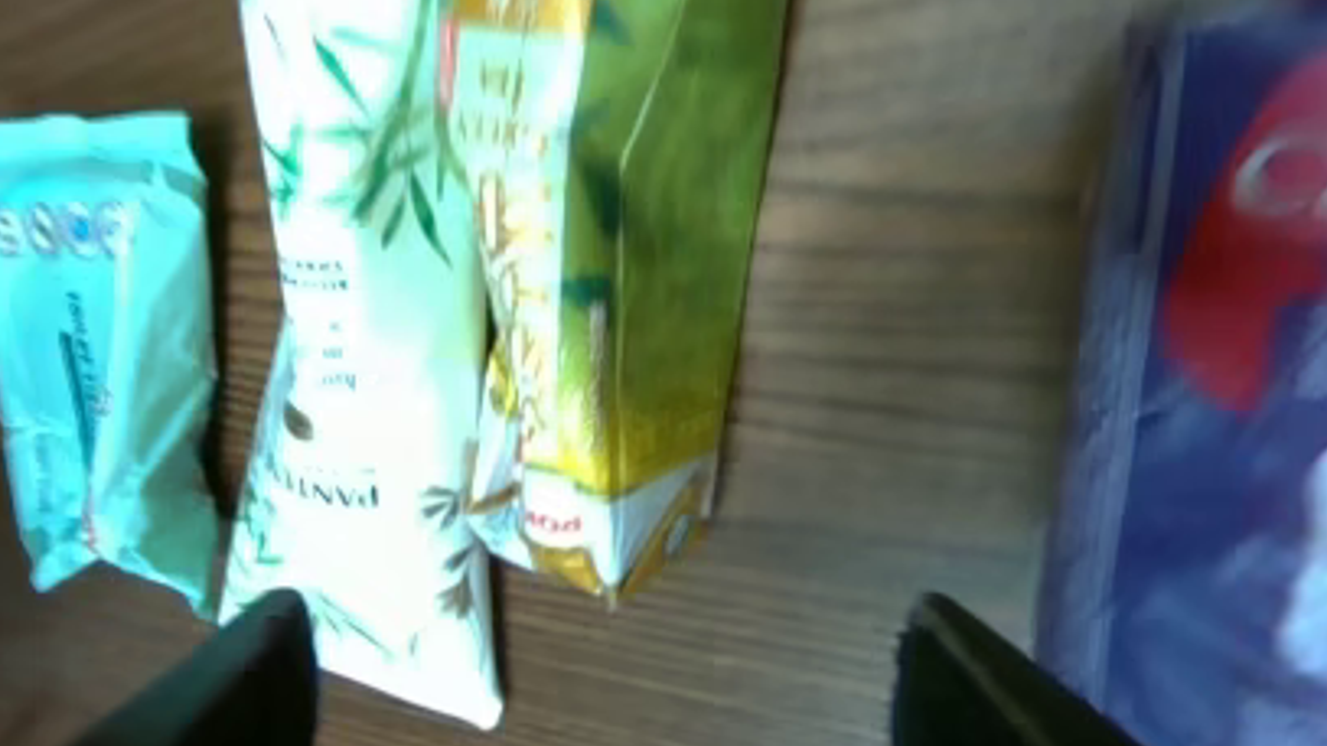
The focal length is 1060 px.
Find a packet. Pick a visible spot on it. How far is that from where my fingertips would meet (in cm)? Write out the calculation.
Where the fingertips would meet: pixel (598, 651), depth ~ 9.5 cm
Packet: pixel (92, 268), depth ~ 25.8 cm
Ahead = object depth - fingertip depth = 25.8 - 9.5 = 16.3 cm
Right of the fingertips ~ -12.4 cm
Down from the fingertips ~ -3.3 cm
Total distance = sqrt(ahead**2 + right**2 + down**2) = sqrt(16.3**2 + (-12.4)**2 + (-3.3)**2) = 20.7 cm
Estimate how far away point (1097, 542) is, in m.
0.128
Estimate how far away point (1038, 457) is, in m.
0.187
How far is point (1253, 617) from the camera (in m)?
0.120
